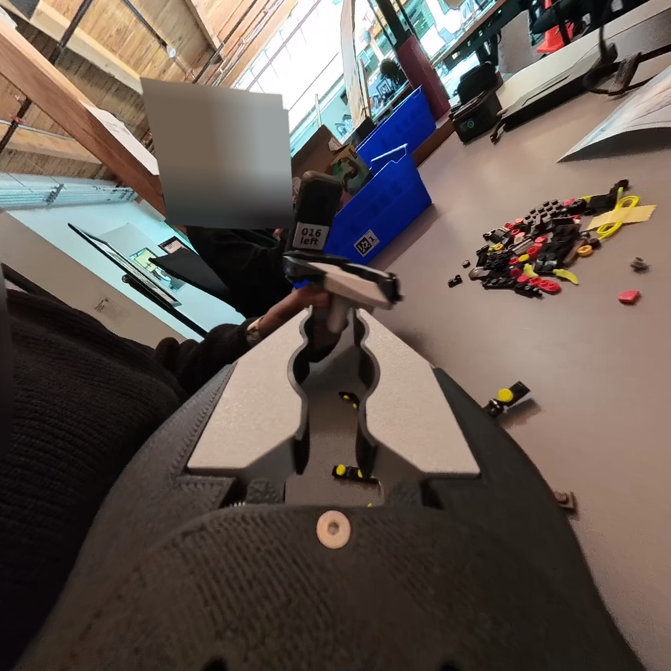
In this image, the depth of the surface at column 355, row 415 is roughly 26.9 cm.
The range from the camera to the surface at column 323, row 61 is 494.8 cm.
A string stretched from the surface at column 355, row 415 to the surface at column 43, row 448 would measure 22.7 cm.
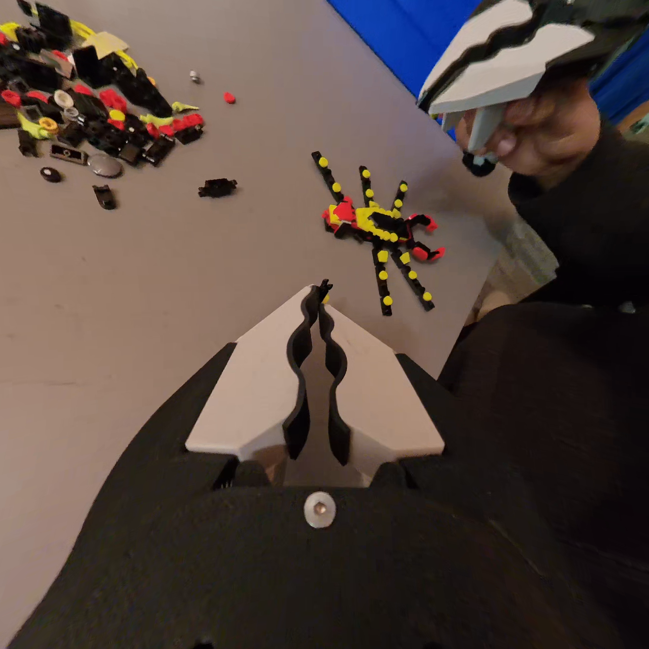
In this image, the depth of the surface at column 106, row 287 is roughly 14.9 cm.
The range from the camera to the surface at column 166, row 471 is 6.0 cm.
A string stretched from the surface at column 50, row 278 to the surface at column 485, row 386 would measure 29.8 cm.
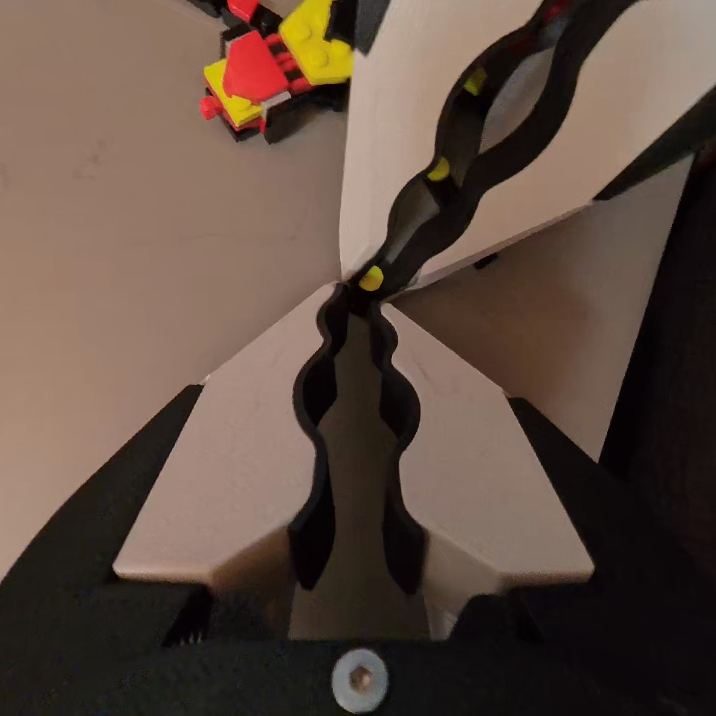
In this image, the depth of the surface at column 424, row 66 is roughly 9.5 cm.
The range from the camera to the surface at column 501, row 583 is 6.4 cm.
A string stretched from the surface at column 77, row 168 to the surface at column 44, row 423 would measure 7.0 cm.
